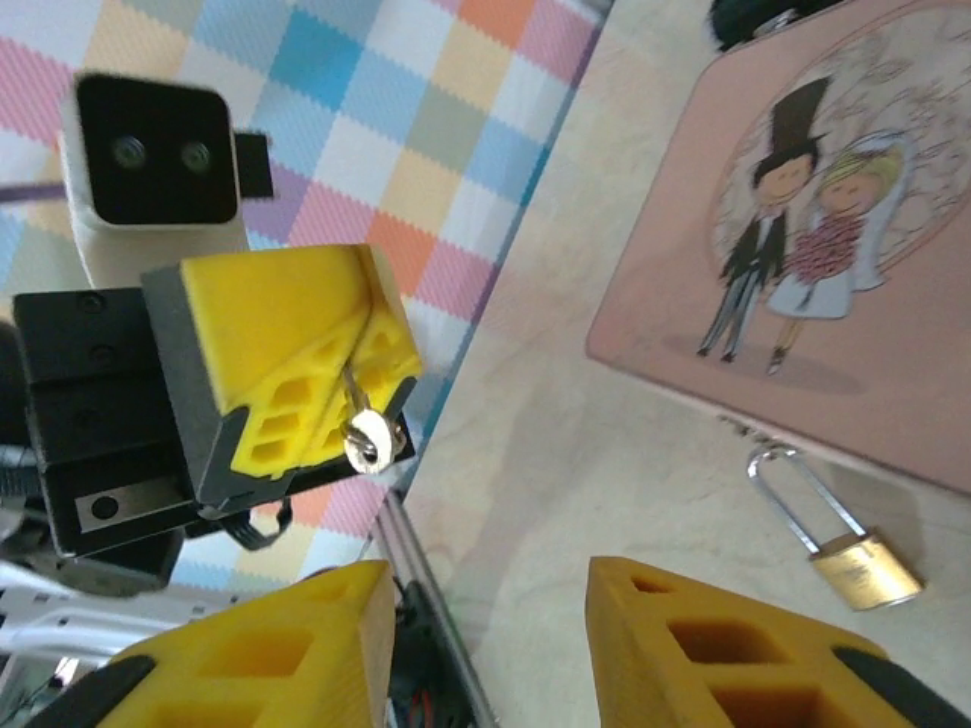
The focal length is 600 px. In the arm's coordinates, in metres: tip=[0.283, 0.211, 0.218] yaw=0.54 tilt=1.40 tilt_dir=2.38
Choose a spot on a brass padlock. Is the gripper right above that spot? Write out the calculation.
Brass padlock: at (857, 561)
Spot straight below the gripper: (940, 714)
Offset right in the picture ≈ -0.031 m
Offset up in the picture ≈ 0.070 m
Picture right, in the arm's axes = (cos(yaw), sin(yaw)) = (cos(0.54), sin(0.54)) = (0.858, 0.514)
Picture up, in the arm's axes = (-sin(yaw), cos(yaw)) = (-0.514, 0.858)
Move = offset right × picture right + offset up × picture up = -0.031 × (0.858, 0.514) + 0.070 × (-0.514, 0.858) = (-0.063, 0.044) m
Target = tip + move = (0.283, 0.211) + (-0.063, 0.044) = (0.220, 0.255) m
Distance to move = √((-0.063)² + 0.044²) = 0.077 m
Lined up (within 0.02 m)? 0.077 ≥ 0.02, so no
